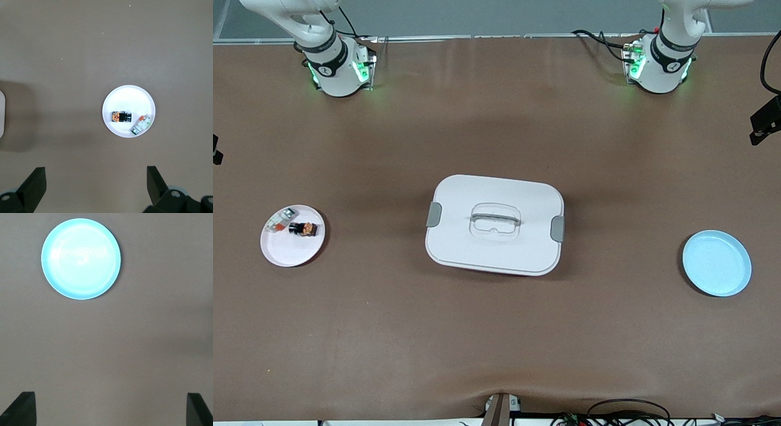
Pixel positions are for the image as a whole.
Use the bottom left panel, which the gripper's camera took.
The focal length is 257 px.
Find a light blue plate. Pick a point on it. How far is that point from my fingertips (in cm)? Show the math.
Where the fingertips would meet: at (111, 407), depth ≈ 16.4 cm
Light blue plate: at (81, 259), depth ≈ 60.3 cm
Forward = object depth - fingertip depth = 60.3 - 16.4 = 43.9 cm
Right of the fingertips ≈ -9.6 cm
Down from the fingertips ≈ -18.2 cm
Distance = sqrt(forward^2 + right^2 + down^2) = sqrt(43.9^2 + (-9.6)^2 + (-18.2)^2) = 48.5 cm
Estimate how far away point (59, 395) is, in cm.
66.1
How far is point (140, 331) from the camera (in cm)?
63.0
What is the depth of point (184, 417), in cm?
65.9
